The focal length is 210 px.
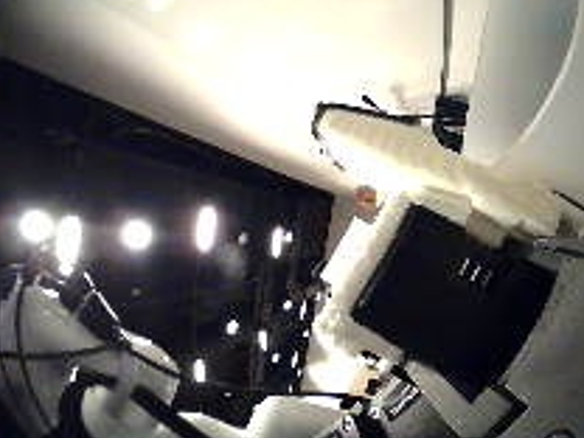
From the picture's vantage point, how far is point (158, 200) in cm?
296.2

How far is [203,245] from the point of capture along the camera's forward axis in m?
3.282

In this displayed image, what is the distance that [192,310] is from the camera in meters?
3.547

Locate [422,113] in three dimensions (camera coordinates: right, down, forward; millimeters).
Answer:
(802, -646, 1088)

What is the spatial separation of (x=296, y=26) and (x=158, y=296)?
3.741m

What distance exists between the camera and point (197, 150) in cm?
292.4

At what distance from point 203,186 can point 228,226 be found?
89.8cm

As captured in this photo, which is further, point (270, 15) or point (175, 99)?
point (175, 99)

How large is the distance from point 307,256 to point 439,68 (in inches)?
236.06

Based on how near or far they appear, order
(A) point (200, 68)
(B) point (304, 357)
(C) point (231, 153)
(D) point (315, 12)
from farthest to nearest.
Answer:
(B) point (304, 357) → (C) point (231, 153) → (A) point (200, 68) → (D) point (315, 12)

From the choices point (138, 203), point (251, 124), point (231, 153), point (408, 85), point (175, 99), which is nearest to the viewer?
point (408, 85)

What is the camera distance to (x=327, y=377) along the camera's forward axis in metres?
6.068

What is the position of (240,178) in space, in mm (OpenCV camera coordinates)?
(-985, -740, 4022)

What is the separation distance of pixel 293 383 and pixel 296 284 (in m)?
3.585

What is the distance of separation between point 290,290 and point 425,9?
6.122 metres

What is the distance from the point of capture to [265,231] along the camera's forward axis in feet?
15.831

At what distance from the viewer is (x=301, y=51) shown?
32.12 inches

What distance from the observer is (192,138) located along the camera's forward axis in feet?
9.046

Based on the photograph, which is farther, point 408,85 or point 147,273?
point 147,273

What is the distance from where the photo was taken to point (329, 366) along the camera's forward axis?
19.889ft

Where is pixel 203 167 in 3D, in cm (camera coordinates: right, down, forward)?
(-144.5, -79.6, 337.2)

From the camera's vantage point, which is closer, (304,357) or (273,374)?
(273,374)

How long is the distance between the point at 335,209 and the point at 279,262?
8.847ft
